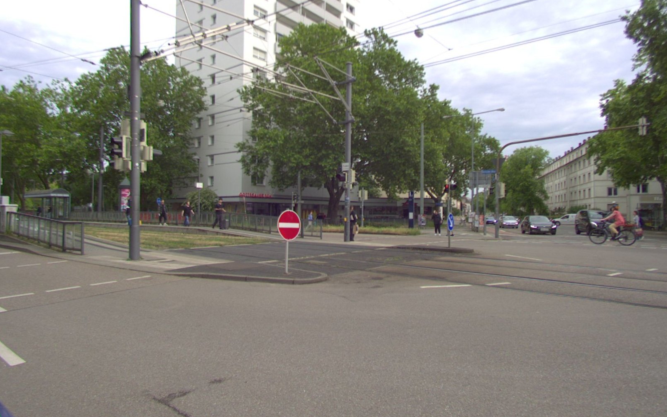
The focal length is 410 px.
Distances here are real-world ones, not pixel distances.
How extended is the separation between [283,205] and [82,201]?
41.7 metres

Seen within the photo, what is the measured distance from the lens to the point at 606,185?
252ft

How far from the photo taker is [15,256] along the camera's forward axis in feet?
41.7

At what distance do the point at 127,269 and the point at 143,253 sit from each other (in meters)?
3.38

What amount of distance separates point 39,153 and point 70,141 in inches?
165

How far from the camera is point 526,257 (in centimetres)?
1289

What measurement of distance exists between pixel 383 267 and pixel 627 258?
8.26 meters

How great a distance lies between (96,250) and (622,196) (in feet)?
281

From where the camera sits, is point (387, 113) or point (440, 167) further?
point (440, 167)

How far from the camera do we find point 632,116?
33217 millimetres

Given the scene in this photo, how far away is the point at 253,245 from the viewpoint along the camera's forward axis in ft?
54.7

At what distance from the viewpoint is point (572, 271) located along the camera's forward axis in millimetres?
9854

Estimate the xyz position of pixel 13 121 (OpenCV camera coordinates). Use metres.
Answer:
(-40.62, -10.67, 50.81)

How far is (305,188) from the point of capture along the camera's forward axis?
55.5 metres

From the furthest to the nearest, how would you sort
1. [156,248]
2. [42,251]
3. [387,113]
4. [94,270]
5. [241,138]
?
[241,138] → [387,113] → [156,248] → [42,251] → [94,270]

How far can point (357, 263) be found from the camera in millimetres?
10805

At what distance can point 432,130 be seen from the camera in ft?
142

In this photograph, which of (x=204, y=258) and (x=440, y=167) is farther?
(x=440, y=167)

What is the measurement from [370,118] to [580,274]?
4015 cm

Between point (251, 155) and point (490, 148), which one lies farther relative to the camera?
point (490, 148)

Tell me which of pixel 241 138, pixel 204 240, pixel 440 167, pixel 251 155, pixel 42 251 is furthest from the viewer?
pixel 241 138

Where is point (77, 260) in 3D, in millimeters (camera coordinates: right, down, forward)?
(-6961, 1372, 11051)

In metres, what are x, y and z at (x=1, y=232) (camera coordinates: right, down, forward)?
(-14.25, 1.01, 17.28)
